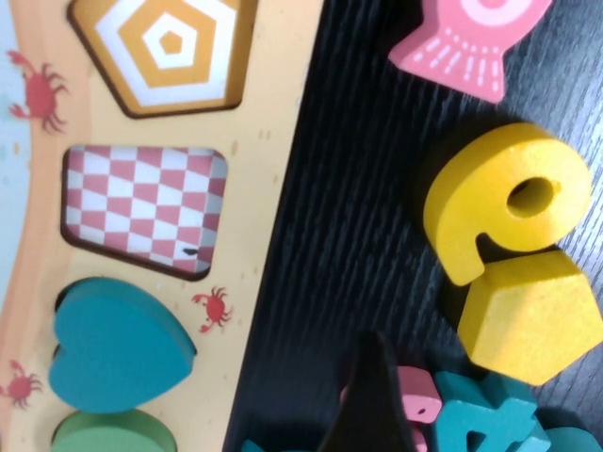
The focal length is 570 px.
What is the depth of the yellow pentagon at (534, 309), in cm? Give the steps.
Real span ≈ 3.3 cm
Opposite edges: (469, 357), (583, 275)
Span in the image = sqrt((583 - 469)^2 + (357 - 275)^2) = 140 px
Depth = focal length * real span / span in the image = 570 * 3.3 / 140 = 13.4 cm
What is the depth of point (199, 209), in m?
0.133
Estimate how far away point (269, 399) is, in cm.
16.2
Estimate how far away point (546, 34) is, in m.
0.121
